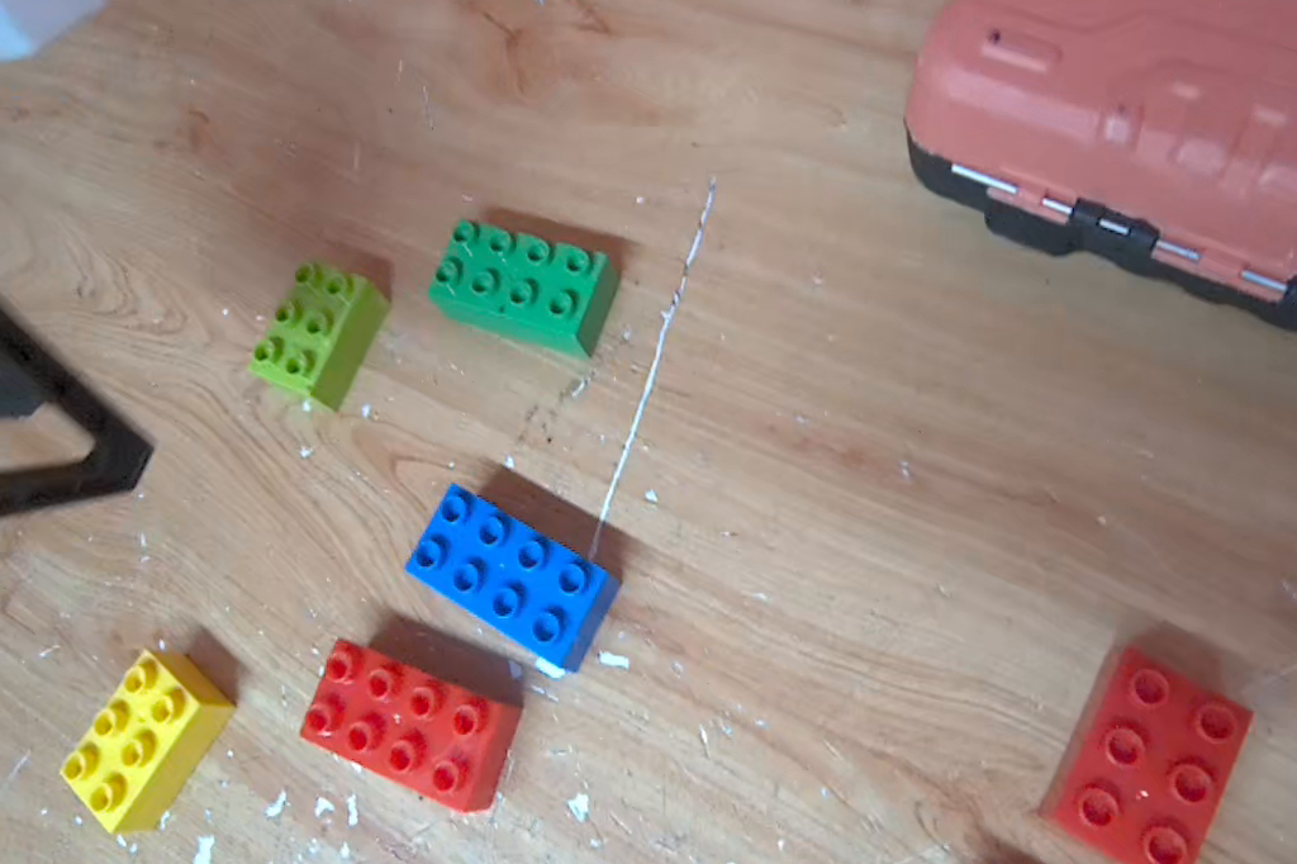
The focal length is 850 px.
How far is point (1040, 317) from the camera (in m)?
0.279
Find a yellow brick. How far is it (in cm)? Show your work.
Location: (157, 726)
Edge pixels: (101, 712), (188, 773)
Apparent size = sqrt((188 - 101)^2 + (773 - 712)^2) = 106 px
True size ≈ 3.6 cm
Depth = focal length * true size / apparent size = 850 * 3.6 / 106 = 28.9 cm
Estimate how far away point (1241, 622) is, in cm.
23.9
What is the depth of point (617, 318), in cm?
31.7
